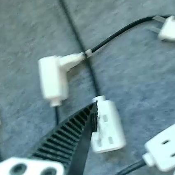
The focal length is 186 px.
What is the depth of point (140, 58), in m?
0.229
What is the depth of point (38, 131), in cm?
24.8
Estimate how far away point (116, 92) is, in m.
0.227
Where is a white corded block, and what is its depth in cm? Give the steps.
Pixel: (107, 125)
Opposite edges: (100, 95), (109, 151)
Span in the image = sqrt((109 - 100)**2 + (151 - 95)**2) = 57 px
Actual span ~ 6.3 cm
Distance from the camera = focal length * actual span / span in the image = 186 * 6.3 / 57 = 20.6 cm
